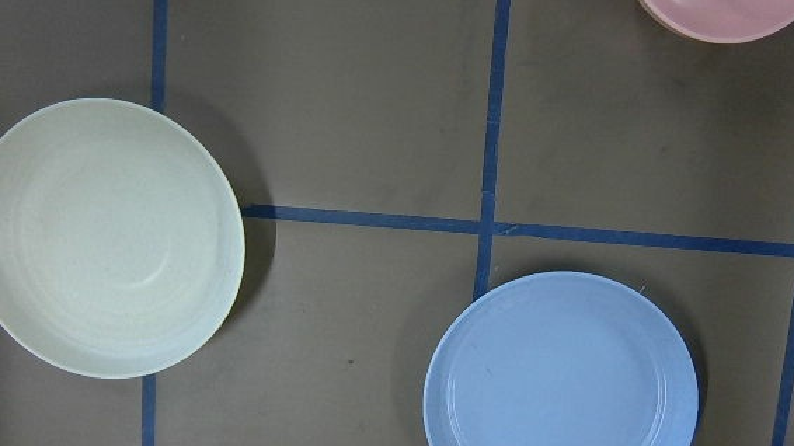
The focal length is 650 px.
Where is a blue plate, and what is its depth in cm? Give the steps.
Position in the image: (561, 403)
Opposite edges: (428, 370), (694, 437)
Apparent span = sqrt((694 - 428)^2 + (437 - 370)^2) = 274 px
Actual span: about 20.2 cm
Depth = focal length * actual span / apparent span = 650 * 20.2 / 274 = 47.9 cm
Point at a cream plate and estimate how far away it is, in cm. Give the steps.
Position in the image: (117, 236)
Opposite edges: (122, 101), (122, 377)
Apparent span = 377 - 101 = 276 px
Actual span: about 19.8 cm
Depth = focal length * actual span / apparent span = 650 * 19.8 / 276 = 46.6 cm
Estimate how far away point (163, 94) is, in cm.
47.3
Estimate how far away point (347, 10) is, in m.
0.465
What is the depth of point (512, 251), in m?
0.483
